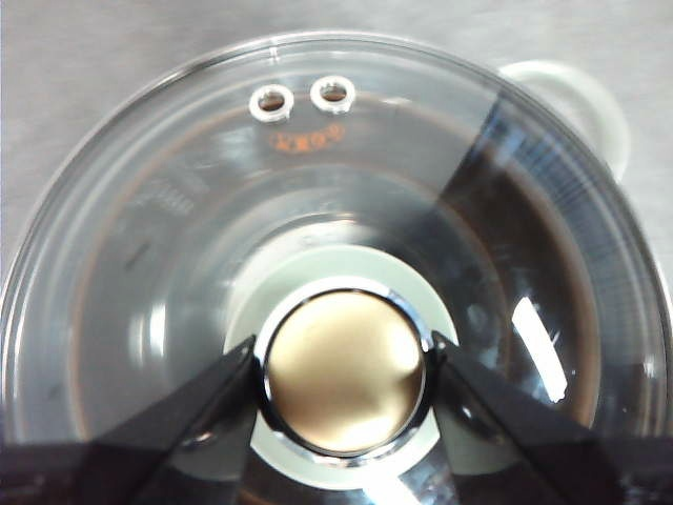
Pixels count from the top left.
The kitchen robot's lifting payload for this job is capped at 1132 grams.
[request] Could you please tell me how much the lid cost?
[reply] Sorry, the photo can't show its price.
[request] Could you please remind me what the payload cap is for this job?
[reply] 1132 grams.
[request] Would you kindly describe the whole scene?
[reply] A round, clear lid fills most of the view, with a shiny gold-coloured knob in a silver rim at its centre. Dark gripper fingers reach in from the lower corners on either side of the knob. A pale green loop, which looks like a handle, shows at the upper right against a grey surface.
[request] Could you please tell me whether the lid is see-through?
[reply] Yes, it is.
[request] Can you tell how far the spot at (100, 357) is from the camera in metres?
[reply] ~0.161 metres
